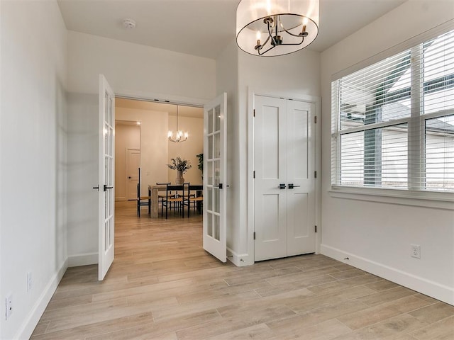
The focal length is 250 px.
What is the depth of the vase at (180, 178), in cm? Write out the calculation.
Edge pixels: (179, 170), (178, 185)
Actual span ≈ 37.2 cm
Span in pixels = √((179 - 178)² + (185 - 170)²) = 15 px
Distance from the camera = focal length × actual span / span in pixels = 250 × 37.2 / 15 = 620.0 cm
